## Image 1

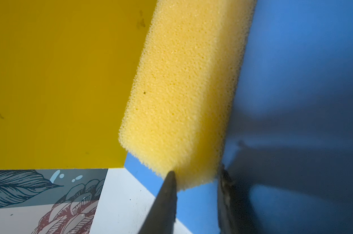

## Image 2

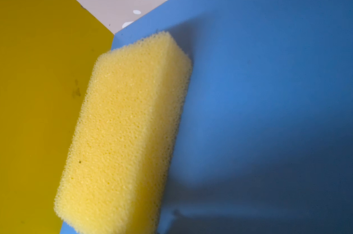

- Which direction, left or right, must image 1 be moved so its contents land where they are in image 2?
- left
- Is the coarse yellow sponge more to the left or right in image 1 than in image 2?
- right
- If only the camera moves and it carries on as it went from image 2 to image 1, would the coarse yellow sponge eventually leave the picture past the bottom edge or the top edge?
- the top edge
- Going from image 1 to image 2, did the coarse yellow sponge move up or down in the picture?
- down
